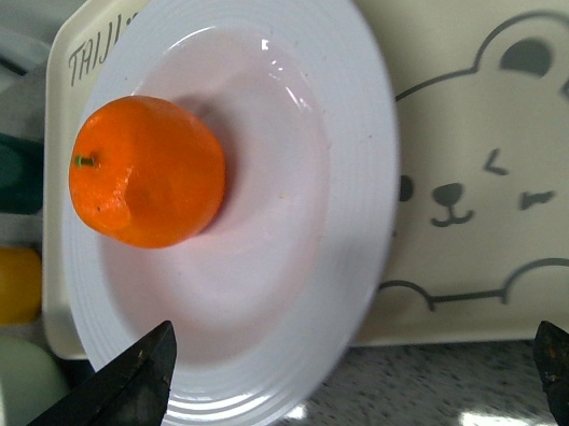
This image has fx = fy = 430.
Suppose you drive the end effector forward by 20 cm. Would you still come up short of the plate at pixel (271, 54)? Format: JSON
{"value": false}
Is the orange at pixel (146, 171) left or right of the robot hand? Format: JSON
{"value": "left"}
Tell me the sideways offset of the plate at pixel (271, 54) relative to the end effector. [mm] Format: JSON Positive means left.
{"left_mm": 27}
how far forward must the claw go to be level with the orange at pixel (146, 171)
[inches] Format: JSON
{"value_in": 3.7}
